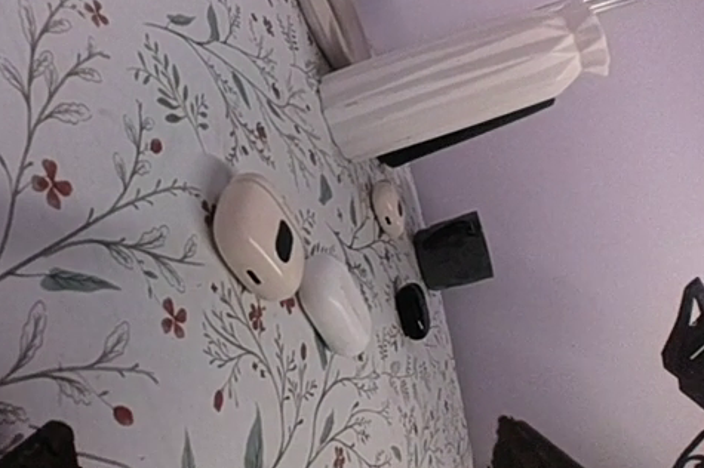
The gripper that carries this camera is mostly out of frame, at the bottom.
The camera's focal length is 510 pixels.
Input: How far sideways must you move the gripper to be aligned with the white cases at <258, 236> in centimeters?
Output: left by 1.0 centimeters
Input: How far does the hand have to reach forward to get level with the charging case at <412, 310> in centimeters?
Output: roughly 29.9 centimeters
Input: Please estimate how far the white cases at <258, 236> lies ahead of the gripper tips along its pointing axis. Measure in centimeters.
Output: roughly 10.9 centimeters
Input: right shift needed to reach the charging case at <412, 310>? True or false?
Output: true
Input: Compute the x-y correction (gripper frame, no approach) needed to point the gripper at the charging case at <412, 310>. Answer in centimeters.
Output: right by 11.8 centimeters, then down by 19.7 centimeters
